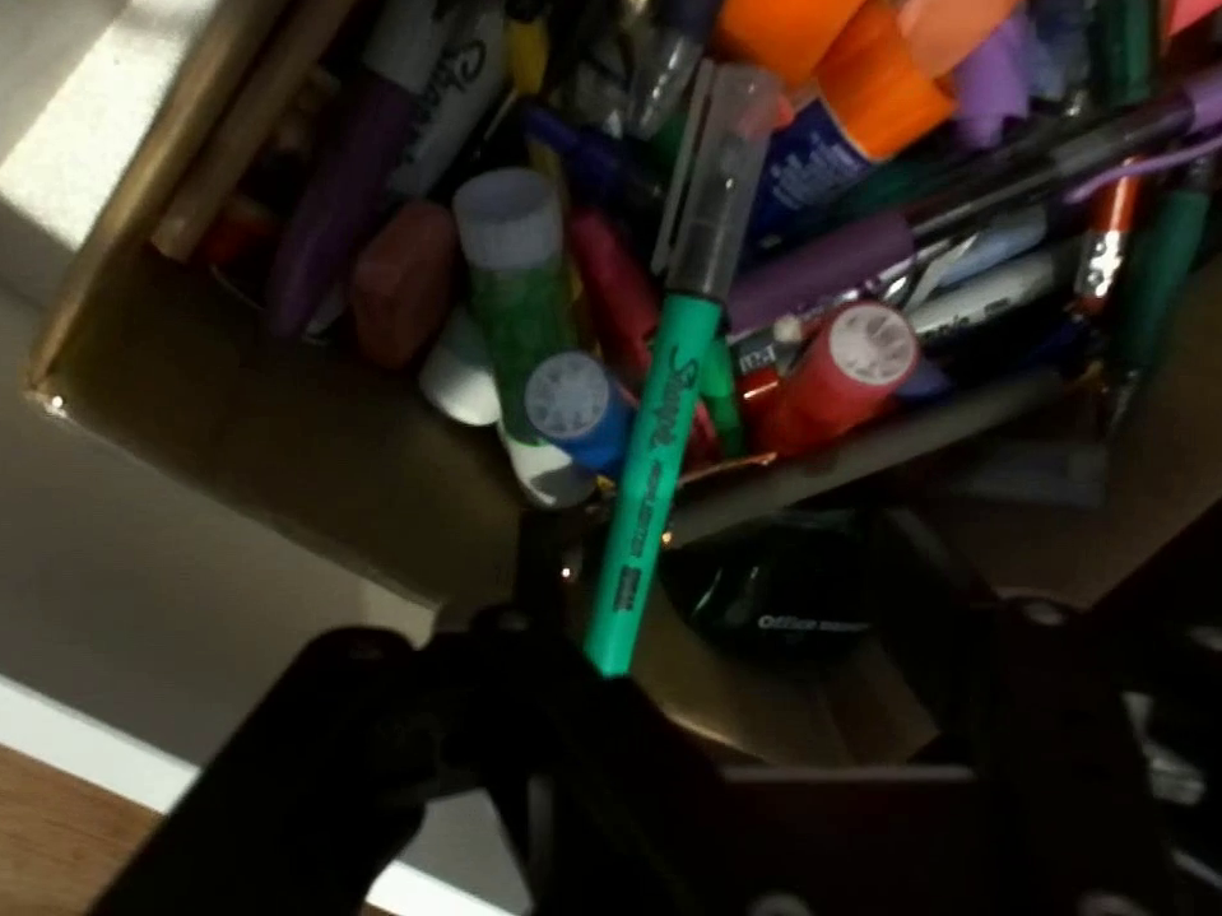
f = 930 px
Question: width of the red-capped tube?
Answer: 2.0 cm

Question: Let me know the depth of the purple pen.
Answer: 18.0 cm

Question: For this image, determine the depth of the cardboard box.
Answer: 15.6 cm

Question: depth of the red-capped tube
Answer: 18.5 cm

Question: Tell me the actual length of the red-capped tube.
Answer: 3.9 cm

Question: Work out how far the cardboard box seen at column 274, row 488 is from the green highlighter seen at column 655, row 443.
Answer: 6.8 cm

